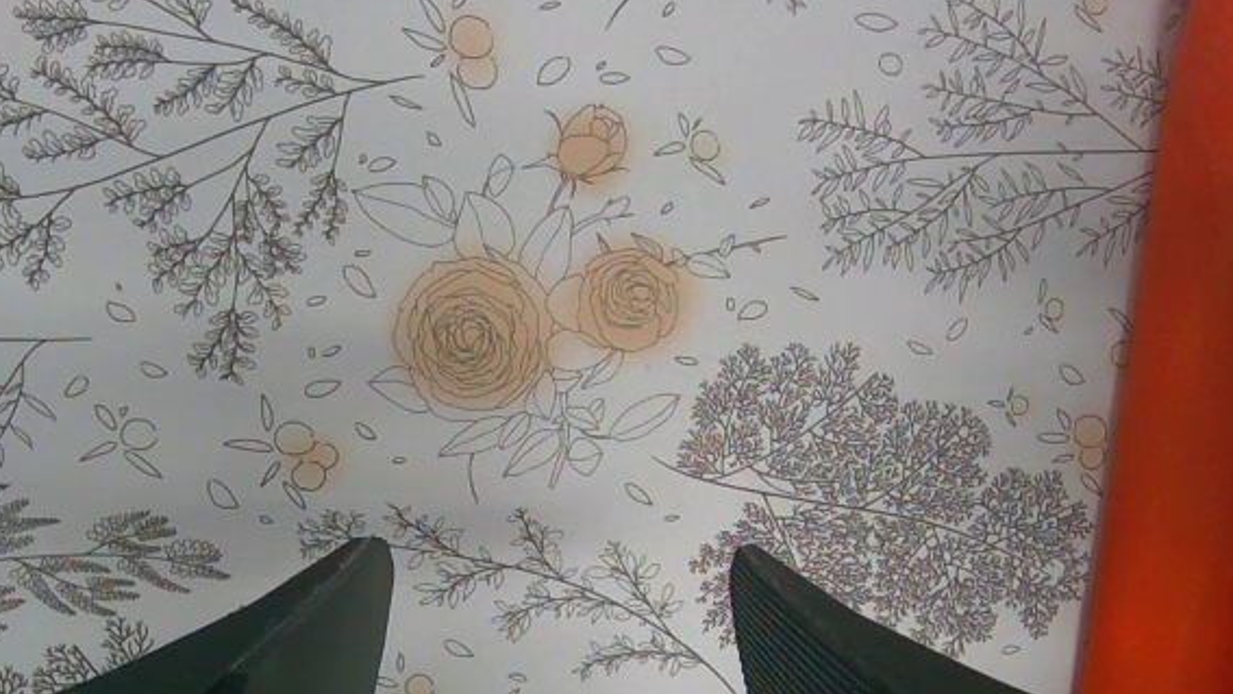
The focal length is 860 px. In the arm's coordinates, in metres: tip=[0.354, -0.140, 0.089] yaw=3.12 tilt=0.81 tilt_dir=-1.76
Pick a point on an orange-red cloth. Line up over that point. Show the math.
Orange-red cloth: pixel (1179, 636)
Going straight down, the gripper lands at: (506, 506)
Offset right in the picture ≈ 0.198 m
Offset up in the picture ≈ -0.040 m
Picture right, in the arm's axes = (cos(yaw), sin(yaw)) = (cos(3.12), sin(3.12)) = (-1.000, 0.022)
Picture up, in the arm's axes = (-sin(yaw), cos(yaw)) = (-0.022, -1.000)
Move = offset right * picture right + offset up * picture up = 0.198 * (-1.000, 0.022) + (-0.040) * (-0.022, -1.000) = (-0.197, 0.044) m
New position = tip + move = (0.354, -0.140) + (-0.197, 0.044) = (0.157, -0.096) m
Distance to move = sqrt((-0.197)^2 + 0.044^2) = 0.202 m
Lined up before moving (within 0.02 m)? 0.202 >= 0.02, so no
